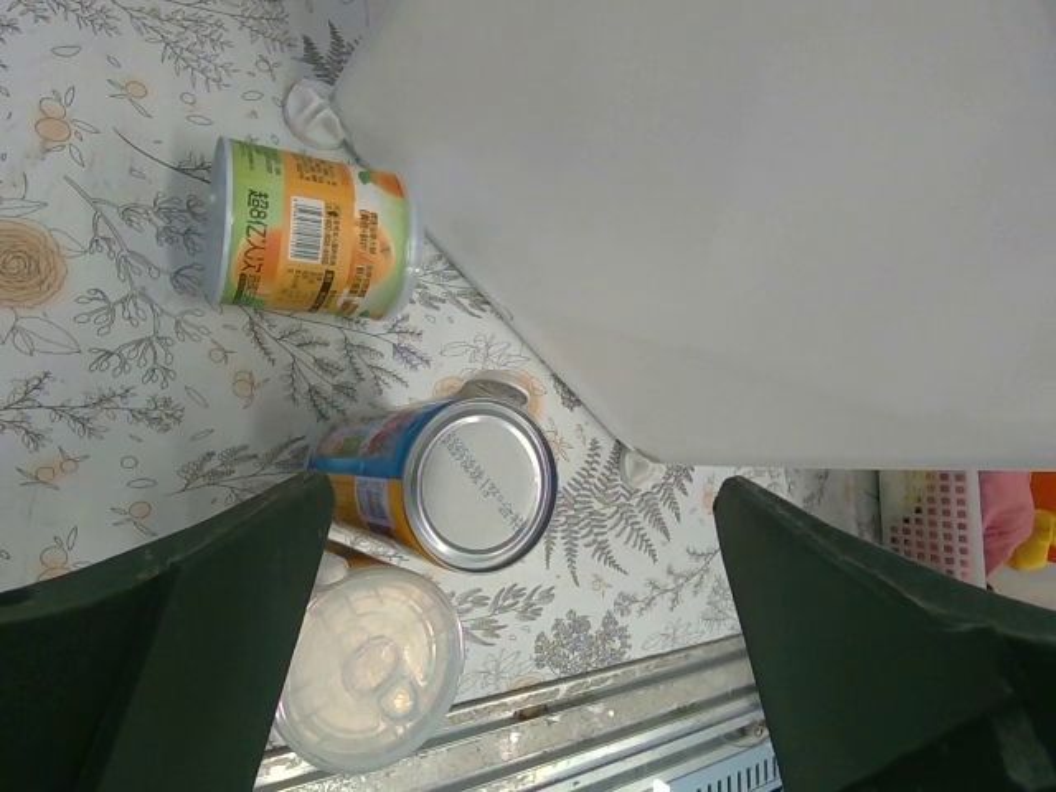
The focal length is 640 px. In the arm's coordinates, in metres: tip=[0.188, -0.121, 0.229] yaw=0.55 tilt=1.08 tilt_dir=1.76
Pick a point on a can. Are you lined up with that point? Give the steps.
Can: at (452, 477)
Where the gripper would land if it went straight down: (374, 477)
Error right in the image ≈ 0.024 m
Error up in the image ≈ -0.001 m
Image right, in the arm's axes = (cos(yaw), sin(yaw)) = (cos(0.55), sin(0.55)) = (0.853, 0.523)
Image up, in the arm's axes = (-sin(yaw), cos(yaw)) = (-0.523, 0.853)
Move = error right * image right + error up * image up = 0.024 * (0.853, 0.523) + (-0.001) * (-0.523, 0.853) = (0.021, 0.012) m
Target = tip + move = (0.188, -0.121) + (0.021, 0.012) = (0.209, -0.109) m
Distance to move = sqrt(0.021^2 + 0.012^2) = 0.024 m
Lined up (within 0.02 m)? 0.024 >= 0.02, so no
